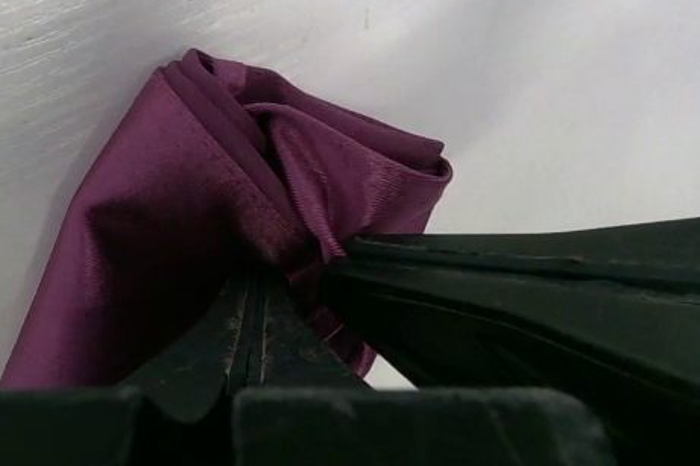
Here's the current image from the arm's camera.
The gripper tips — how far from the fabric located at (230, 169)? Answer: 3.9 cm
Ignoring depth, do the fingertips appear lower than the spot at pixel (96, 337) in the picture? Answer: no
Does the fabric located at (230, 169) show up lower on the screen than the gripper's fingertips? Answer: no
